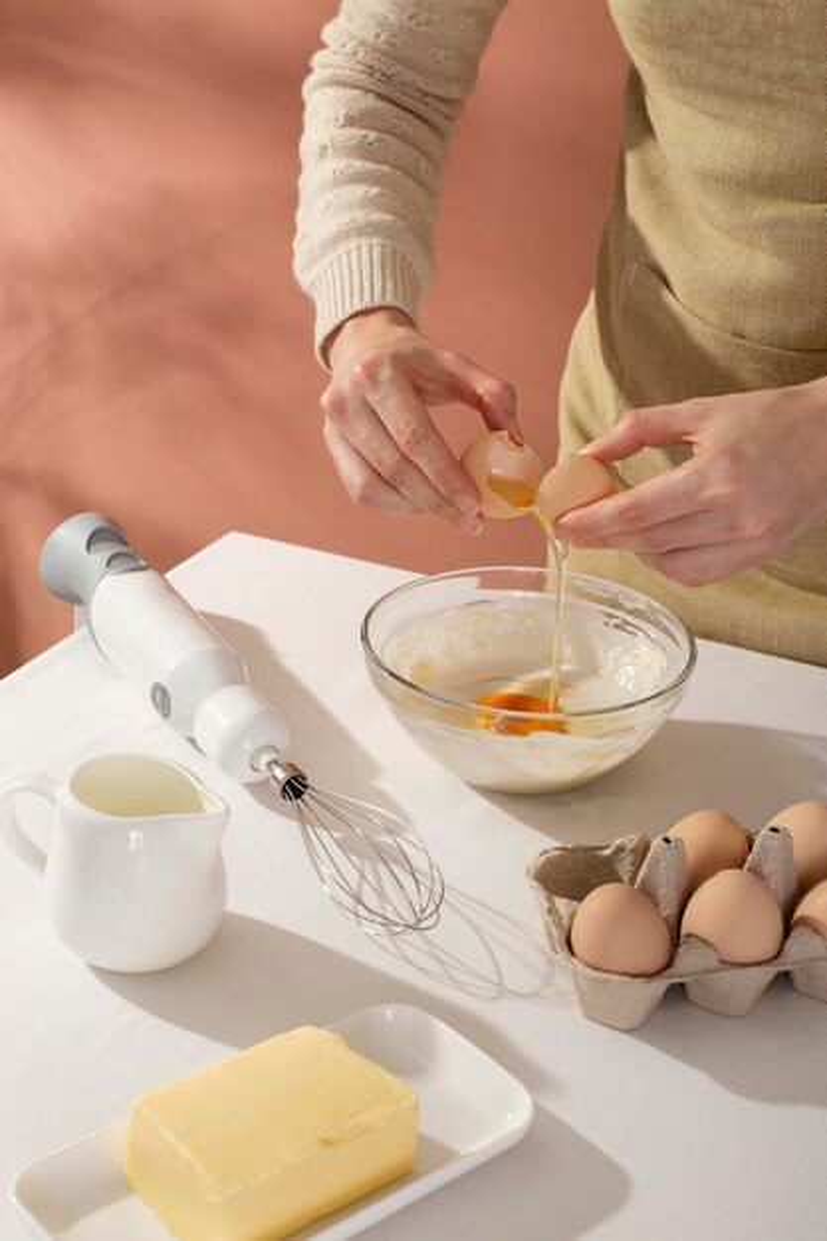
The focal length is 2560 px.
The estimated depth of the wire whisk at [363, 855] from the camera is 1.21m.
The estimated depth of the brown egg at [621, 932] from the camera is 1.08m.
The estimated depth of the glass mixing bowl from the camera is 1.36m.
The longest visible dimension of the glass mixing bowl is 0.17m.
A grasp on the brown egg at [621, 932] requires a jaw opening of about 0.04m.
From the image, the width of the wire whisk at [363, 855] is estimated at 0.05m.
